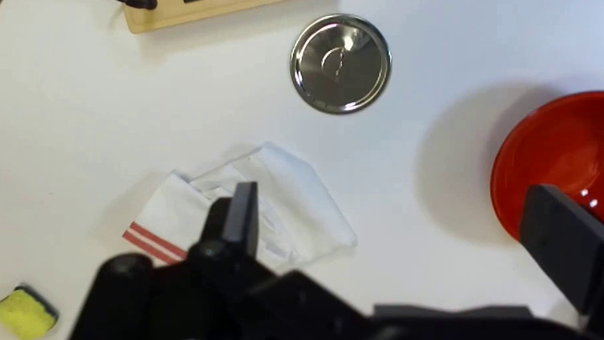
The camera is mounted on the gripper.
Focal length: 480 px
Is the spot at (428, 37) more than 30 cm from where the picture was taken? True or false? True.
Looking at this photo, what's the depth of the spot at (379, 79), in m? Approximately 0.483 m.
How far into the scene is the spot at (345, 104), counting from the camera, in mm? Approximately 493 mm.
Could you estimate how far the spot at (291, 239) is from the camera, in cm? Approximately 53.9 cm.
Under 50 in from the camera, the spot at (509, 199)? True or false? True.
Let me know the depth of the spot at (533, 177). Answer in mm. Approximately 496 mm.
